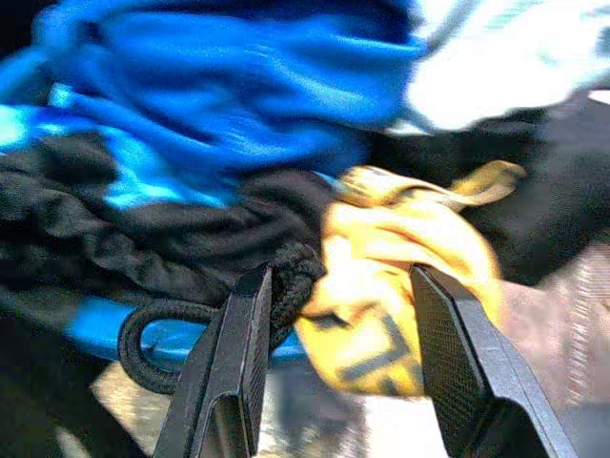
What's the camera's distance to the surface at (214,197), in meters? 0.146 meters
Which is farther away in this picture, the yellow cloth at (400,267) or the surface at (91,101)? the surface at (91,101)
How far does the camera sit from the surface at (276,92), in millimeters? 132 millimeters
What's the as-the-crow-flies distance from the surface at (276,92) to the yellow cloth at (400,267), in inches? 2.8 inches
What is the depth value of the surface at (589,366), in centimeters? 71.2 centimeters
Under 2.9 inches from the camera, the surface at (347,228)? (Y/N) N
